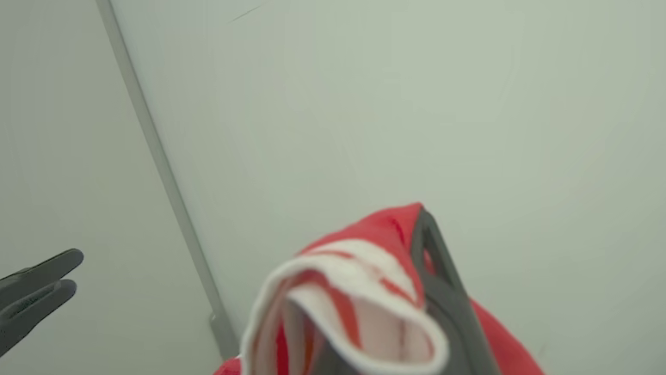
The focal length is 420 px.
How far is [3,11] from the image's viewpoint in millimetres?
820

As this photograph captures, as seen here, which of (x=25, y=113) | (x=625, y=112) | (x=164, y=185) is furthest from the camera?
(x=164, y=185)

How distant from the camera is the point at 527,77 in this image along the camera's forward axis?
0.585 meters

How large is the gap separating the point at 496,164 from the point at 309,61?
36.4cm

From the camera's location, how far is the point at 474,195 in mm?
663

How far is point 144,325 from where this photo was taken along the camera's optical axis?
3.022 feet

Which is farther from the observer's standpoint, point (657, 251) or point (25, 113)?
point (25, 113)

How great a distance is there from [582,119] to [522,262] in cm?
23.1

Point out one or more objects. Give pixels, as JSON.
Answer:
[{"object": "jersey", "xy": [350, 306]}]

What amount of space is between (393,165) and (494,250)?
222 mm

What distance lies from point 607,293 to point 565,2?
0.412 m

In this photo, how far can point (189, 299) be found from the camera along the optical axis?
40.49 inches

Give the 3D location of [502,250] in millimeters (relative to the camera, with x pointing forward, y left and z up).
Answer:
(656, -275, -100)

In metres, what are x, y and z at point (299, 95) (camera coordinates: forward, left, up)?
(0.802, 0.056, 0.163)

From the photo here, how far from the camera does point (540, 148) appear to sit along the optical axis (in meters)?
0.593

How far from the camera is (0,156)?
0.778 meters

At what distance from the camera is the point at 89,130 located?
0.922m

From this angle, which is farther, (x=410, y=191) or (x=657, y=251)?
(x=410, y=191)
